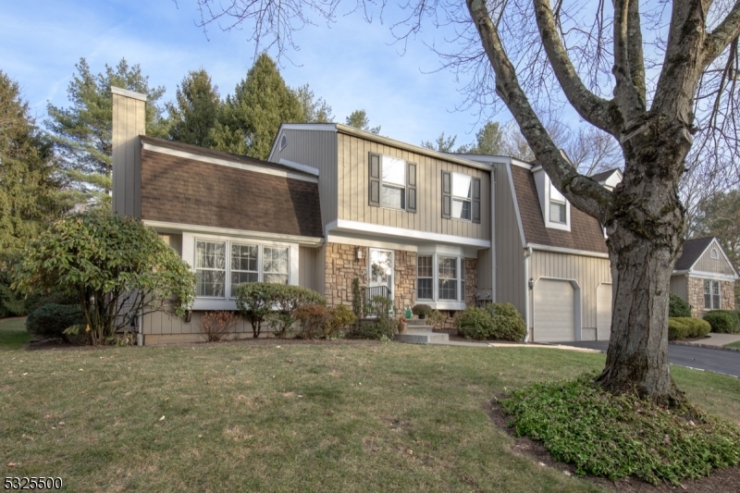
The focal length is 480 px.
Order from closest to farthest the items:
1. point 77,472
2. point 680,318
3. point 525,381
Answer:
1. point 77,472
2. point 525,381
3. point 680,318

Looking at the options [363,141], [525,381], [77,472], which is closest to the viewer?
[77,472]

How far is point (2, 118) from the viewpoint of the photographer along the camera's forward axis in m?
23.7

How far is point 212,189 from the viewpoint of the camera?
11.2 meters

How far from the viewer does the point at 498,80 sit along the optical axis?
21.1 ft

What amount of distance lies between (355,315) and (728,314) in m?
17.7

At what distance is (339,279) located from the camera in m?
12.2

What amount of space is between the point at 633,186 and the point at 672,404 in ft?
7.69

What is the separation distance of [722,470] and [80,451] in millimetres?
5578

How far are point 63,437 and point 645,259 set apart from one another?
574cm

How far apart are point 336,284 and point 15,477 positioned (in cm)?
897

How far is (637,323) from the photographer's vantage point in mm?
5059

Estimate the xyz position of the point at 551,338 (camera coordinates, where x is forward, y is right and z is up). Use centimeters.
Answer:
(1427, 542, -276)

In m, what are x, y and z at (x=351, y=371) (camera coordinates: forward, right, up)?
(6.51, -0.26, -1.70)

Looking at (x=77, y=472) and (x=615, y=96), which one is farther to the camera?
(x=615, y=96)

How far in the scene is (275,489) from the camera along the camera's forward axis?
3.34 meters

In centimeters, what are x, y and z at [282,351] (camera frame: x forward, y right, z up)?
(814, -149, -178)

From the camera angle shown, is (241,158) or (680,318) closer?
(241,158)

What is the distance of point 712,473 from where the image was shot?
14.3 feet

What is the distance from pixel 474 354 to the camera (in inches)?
347

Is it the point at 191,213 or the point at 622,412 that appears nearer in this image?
the point at 622,412

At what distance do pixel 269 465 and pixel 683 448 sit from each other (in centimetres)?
378

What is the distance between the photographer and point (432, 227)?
13.6m
